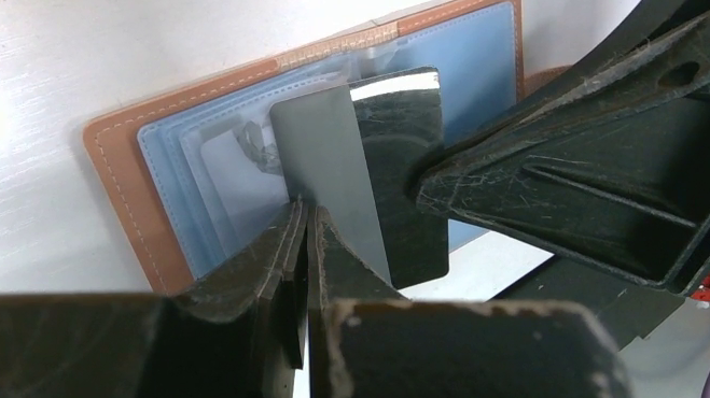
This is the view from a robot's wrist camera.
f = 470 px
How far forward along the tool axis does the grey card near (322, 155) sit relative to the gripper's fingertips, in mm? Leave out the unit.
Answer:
13
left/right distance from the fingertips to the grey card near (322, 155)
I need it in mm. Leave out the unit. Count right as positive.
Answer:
5
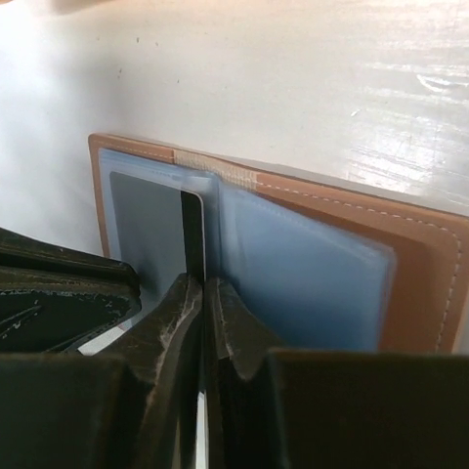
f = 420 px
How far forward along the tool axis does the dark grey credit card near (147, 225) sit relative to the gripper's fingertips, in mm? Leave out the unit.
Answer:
30
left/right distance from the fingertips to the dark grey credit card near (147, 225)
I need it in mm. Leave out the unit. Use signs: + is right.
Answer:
-23
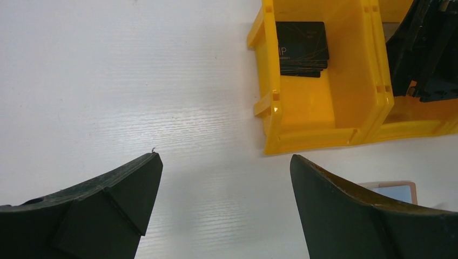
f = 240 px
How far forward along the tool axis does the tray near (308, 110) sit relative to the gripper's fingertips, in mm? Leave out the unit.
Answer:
135
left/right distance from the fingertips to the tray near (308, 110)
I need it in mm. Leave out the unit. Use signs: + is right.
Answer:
103
